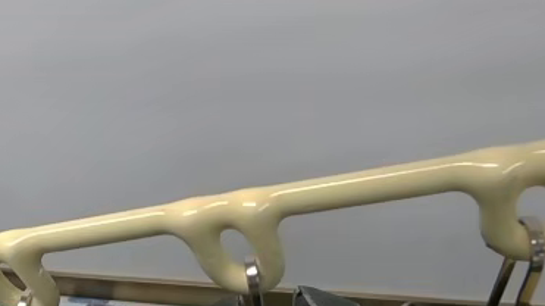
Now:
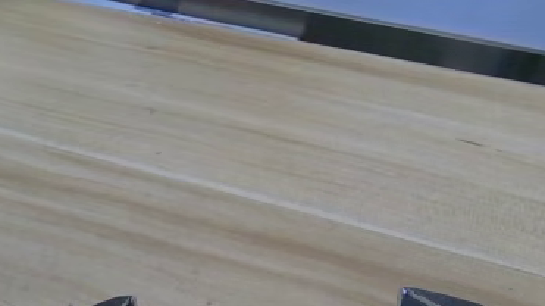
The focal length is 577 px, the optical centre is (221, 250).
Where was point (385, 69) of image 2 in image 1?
out of view
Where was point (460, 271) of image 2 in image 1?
out of view
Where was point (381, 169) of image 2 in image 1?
out of view
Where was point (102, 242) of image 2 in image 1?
out of view
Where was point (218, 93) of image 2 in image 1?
out of view
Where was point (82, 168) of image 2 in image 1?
out of view
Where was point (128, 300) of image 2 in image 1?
on the gripper
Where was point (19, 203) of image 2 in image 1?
out of view
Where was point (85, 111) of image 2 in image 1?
out of view
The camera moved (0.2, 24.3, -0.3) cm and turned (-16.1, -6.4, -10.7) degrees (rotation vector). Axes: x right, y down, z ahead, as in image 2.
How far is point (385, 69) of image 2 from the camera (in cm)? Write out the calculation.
Same point in image 1: out of view, so can't triangulate
Depth ≈ 30.2 cm
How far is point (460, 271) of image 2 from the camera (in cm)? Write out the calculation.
Same point in image 1: out of view, so can't triangulate
Depth ≈ 22.7 cm
